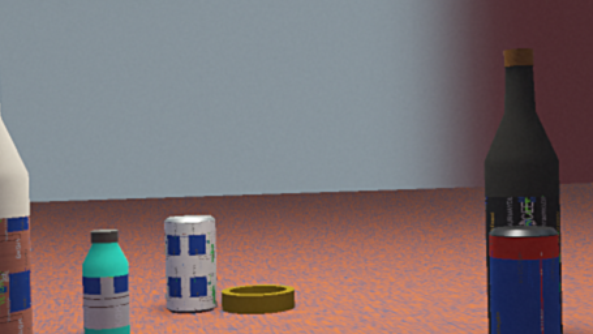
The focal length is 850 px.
**I want to know how far the bottle at pixel (106, 290) is from the camera.**
around 932 millimeters

**I want to know how far the can at pixel (525, 315) is from the camera.**
around 642 millimeters

**I want to know how far point (284, 308) is from the camera.**
around 1094 millimeters

**I want to know how far point (558, 202) is from the camera.**
around 860 millimeters

**I want to know how far point (497, 321) is from the camera.**
around 658 millimeters

